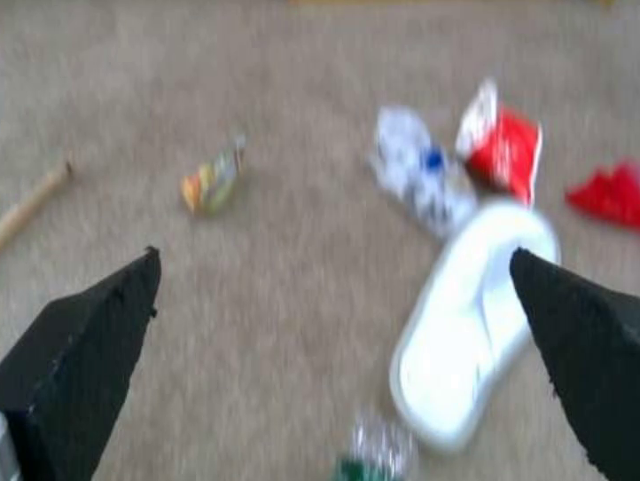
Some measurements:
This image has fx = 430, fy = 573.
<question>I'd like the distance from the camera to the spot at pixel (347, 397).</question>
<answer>376 mm</answer>
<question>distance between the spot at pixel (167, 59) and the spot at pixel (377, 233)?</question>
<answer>408 mm</answer>
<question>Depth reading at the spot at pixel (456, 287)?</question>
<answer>416 mm</answer>
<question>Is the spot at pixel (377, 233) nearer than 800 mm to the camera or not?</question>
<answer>yes</answer>
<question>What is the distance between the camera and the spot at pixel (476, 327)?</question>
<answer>399 mm</answer>
